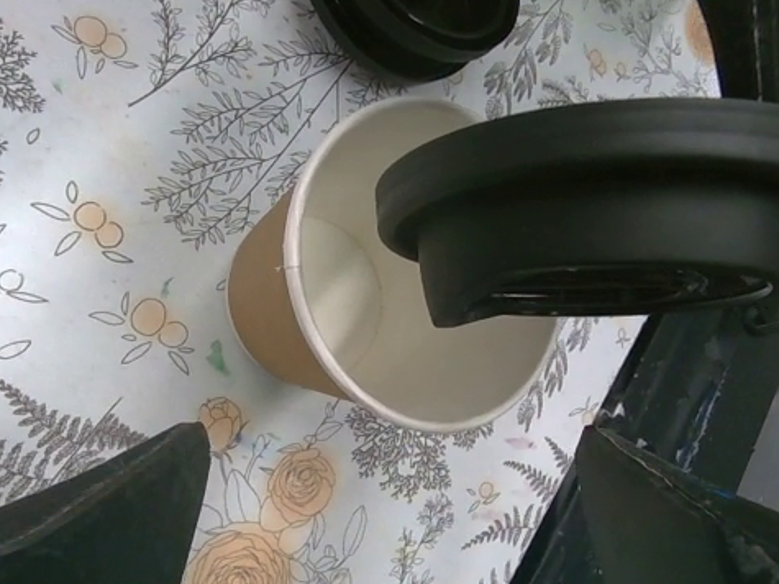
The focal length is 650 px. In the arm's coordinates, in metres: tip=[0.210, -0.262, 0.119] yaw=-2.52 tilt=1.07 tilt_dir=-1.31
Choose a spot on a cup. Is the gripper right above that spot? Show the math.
Cup: at (268, 292)
Spot straight below the gripper: (245, 432)
Error right in the picture ~ -0.018 m, ignoring height (the point only appears right of the landing spot because of the viewpoint)
Error up in the picture ~ 0.038 m
Picture right, in the arm's axes = (cos(yaw), sin(yaw)) = (cos(-2.52), sin(-2.52)) = (-0.813, -0.582)
Picture up, in the arm's axes = (-sin(yaw), cos(yaw)) = (0.582, -0.813)
Move = error right * picture right + error up * picture up = -0.018 * (-0.813, -0.582) + 0.038 * (0.582, -0.813) = (0.037, -0.020) m
New position = tip + move = (0.210, -0.262) + (0.037, -0.020) = (0.247, -0.282) m
Length of the move = sqrt(0.037**2 + (-0.020)**2) = 0.042 m
Lined up (within 0.02 m)? 0.042 >= 0.02, so no
